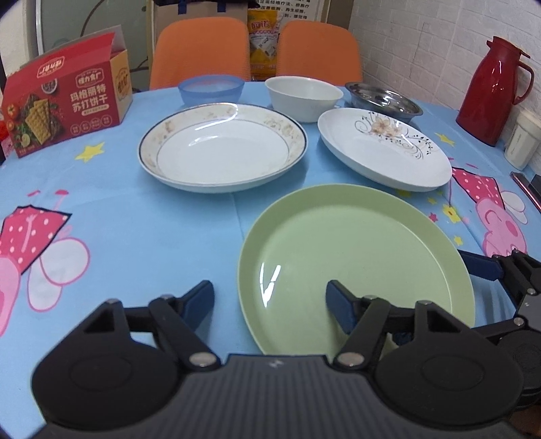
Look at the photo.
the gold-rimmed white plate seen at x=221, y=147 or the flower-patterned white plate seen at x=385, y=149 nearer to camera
The closer one is the gold-rimmed white plate.
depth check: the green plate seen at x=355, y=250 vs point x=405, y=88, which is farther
Point x=405, y=88 is the farther one.
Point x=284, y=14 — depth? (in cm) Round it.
It's roughly 99 cm from the lens.
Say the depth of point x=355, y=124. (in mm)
Depth: 333 mm.
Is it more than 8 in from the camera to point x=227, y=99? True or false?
true
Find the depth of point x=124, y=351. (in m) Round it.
Its depth is about 0.06 m.
